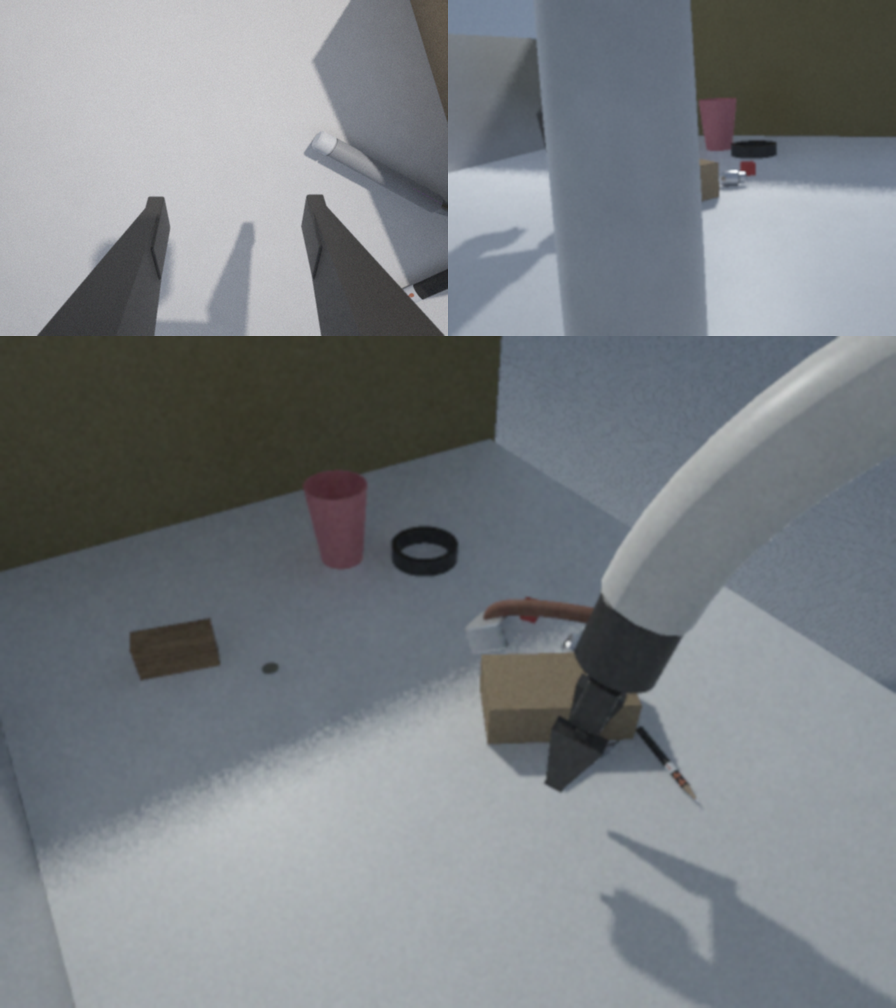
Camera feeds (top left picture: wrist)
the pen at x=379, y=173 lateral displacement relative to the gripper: Right by 72 mm.
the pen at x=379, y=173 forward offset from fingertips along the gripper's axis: 39 mm.
